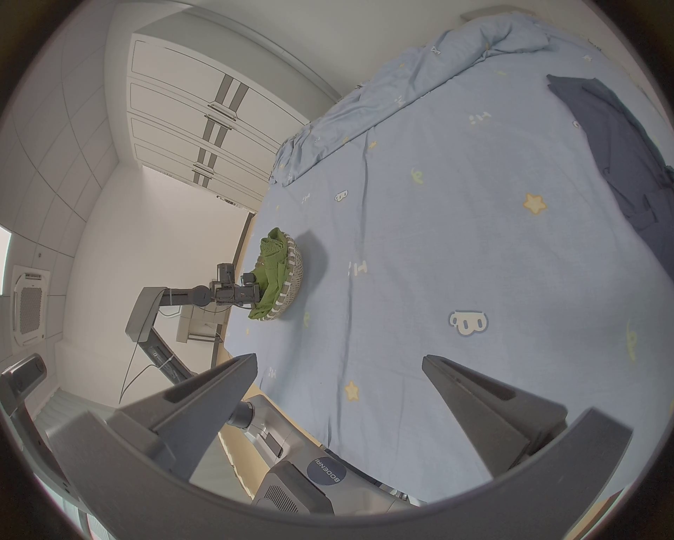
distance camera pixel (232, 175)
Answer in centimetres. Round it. 160 centimetres.
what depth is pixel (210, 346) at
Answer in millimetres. 2679 millimetres.
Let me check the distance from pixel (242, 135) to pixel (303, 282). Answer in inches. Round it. 56 inches.
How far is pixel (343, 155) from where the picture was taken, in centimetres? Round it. 58 centimetres.
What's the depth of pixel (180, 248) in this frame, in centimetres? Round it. 250 centimetres.
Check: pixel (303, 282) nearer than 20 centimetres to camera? Nope.
